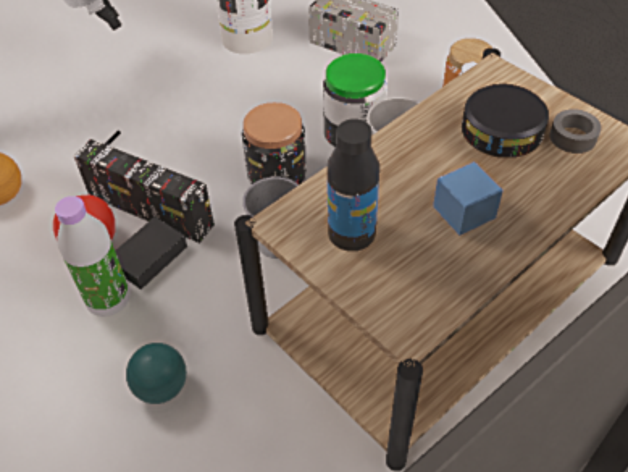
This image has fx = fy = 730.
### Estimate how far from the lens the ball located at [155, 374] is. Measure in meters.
0.764 m.

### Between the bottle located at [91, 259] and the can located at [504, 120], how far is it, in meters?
0.467 m.

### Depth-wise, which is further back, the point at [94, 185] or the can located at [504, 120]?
The point at [94, 185].

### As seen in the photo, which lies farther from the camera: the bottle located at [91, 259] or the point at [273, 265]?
The point at [273, 265].

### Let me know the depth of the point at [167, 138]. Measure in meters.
1.080 m.

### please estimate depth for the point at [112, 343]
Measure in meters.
0.859 m.

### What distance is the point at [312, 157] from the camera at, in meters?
1.046 m.

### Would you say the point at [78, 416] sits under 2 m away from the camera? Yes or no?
Yes.

